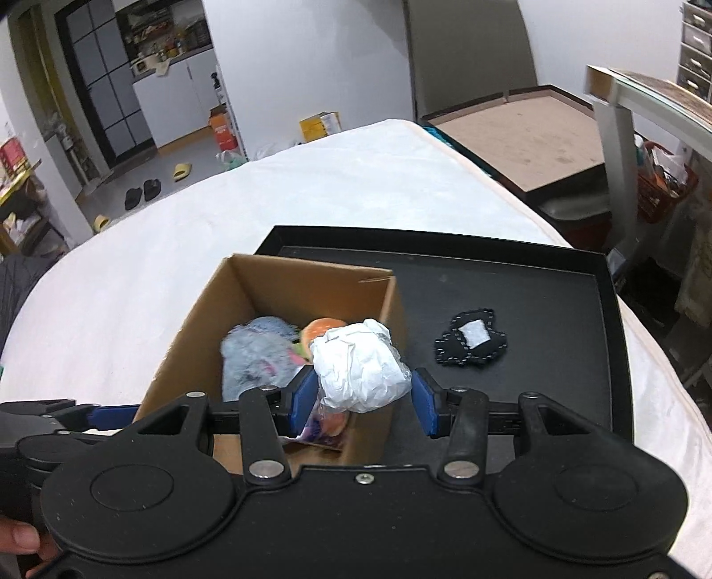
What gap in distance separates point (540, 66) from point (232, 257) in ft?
3.054

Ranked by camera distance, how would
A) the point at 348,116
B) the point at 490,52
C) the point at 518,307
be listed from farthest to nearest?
the point at 348,116 → the point at 490,52 → the point at 518,307

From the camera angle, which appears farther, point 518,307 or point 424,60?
point 424,60

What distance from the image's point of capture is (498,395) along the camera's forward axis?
0.833 feet

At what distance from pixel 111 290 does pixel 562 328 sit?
0.632 m

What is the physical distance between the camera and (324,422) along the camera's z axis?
0.666 ft

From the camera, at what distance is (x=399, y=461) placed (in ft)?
0.765

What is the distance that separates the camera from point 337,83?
4.278ft

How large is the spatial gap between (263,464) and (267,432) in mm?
14

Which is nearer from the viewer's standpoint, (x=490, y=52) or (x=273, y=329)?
(x=273, y=329)

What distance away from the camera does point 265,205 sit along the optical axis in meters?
0.509

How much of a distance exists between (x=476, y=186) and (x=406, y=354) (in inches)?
11.26

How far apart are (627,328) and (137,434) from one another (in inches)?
15.00

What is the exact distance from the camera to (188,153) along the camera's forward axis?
1977 mm

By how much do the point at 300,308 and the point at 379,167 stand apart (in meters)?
0.333

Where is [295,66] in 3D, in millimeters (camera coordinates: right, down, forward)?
(-292, -1002, 1194)

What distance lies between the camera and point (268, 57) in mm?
1128

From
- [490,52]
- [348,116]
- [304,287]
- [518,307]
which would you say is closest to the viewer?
[304,287]

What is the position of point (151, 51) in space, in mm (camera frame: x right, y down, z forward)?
(-1734, -1995, 1759)

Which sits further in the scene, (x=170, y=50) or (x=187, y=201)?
(x=170, y=50)

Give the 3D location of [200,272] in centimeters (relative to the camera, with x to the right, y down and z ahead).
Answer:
(-22.6, -3.1, 42.4)

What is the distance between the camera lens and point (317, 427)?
0.203 meters

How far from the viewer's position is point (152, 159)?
84.18 inches
